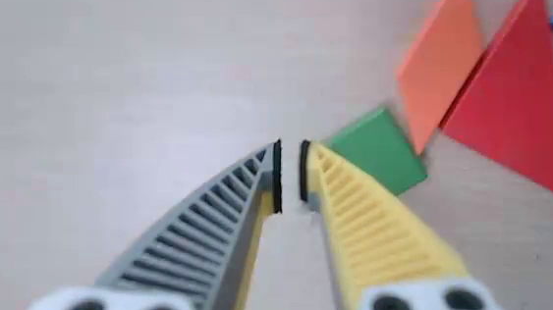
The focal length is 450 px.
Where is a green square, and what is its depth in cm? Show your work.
Position in the image: (378, 154)
Edge pixels: (354, 122), (402, 193)
Apparent size = sqrt((402 - 354)^2 + (193 - 122)^2) = 86 px
Actual size ≈ 3.5 cm
Depth = focal length * actual size / apparent size = 450 * 3.5 / 86 = 18.3 cm
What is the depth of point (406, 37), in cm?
17.6
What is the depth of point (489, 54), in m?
0.170
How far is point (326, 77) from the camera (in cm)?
18.4
